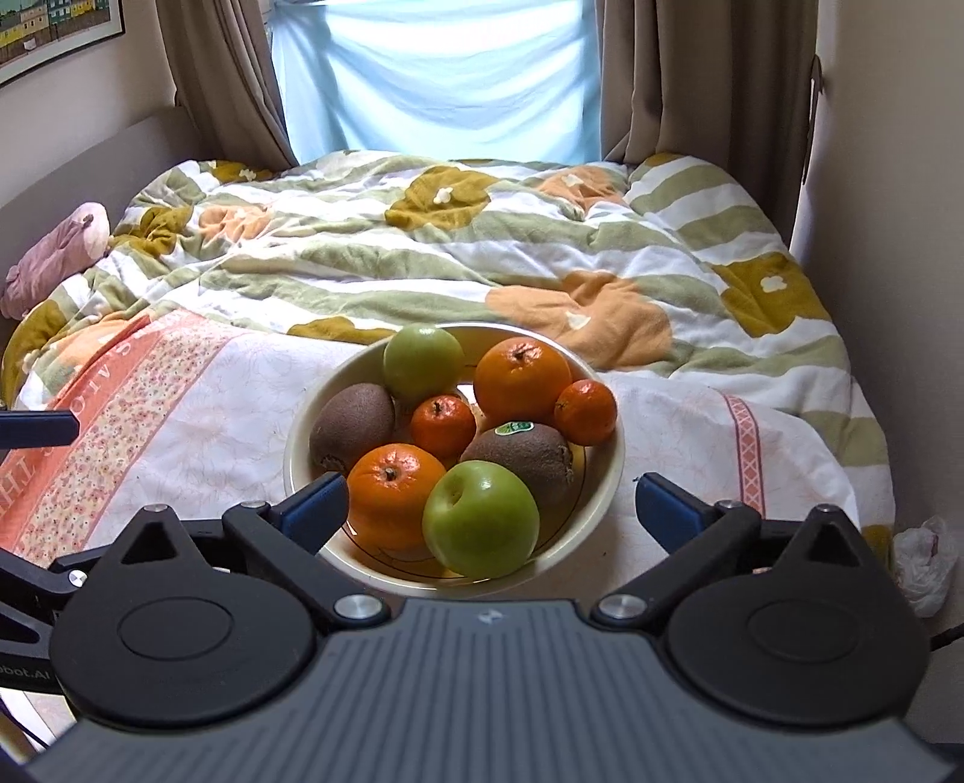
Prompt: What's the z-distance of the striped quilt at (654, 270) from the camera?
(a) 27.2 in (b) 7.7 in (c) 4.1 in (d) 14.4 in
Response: (a)

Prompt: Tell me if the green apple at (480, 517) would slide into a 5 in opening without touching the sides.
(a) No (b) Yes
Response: (b)

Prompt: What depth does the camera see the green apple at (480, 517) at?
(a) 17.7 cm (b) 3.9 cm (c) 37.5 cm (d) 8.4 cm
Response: (a)

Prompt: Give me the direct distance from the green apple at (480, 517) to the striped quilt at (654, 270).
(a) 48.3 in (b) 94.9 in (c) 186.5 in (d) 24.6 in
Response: (d)

